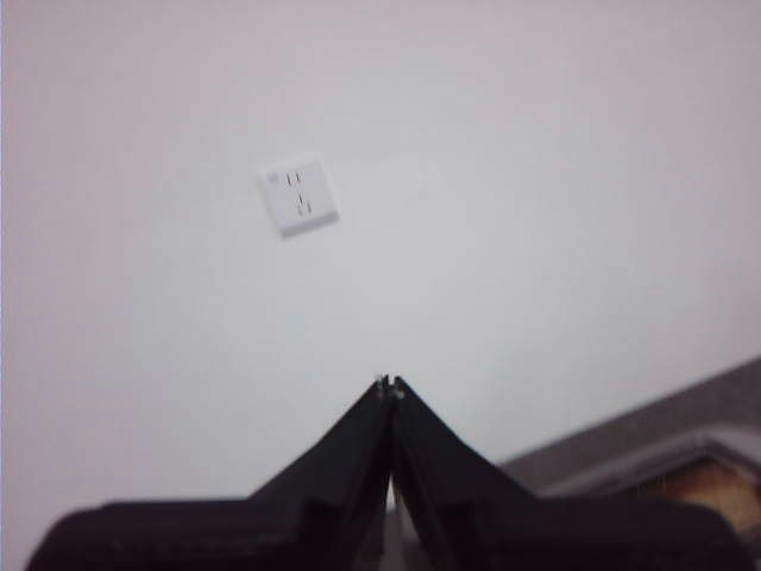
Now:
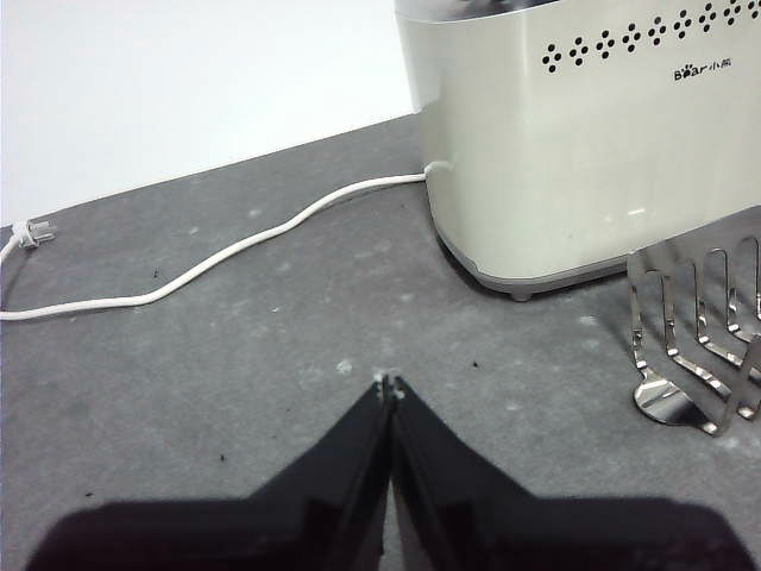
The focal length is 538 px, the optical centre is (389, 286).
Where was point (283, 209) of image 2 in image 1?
out of view
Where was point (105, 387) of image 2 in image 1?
out of view
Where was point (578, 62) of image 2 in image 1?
out of view
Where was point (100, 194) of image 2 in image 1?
out of view
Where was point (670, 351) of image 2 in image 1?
out of view
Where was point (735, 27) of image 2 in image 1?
out of view
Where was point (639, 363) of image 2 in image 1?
out of view
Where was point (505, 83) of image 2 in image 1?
out of view
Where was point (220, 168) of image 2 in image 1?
hidden
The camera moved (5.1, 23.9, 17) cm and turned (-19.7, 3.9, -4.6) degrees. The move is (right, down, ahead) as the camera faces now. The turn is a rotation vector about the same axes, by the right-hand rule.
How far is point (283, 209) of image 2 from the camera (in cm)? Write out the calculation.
In image 1: out of view, so can't triangulate
Estimated depth ≈ 56.0 cm
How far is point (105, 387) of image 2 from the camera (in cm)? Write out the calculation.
In image 1: out of view, so can't triangulate
Estimated depth ≈ 36.4 cm
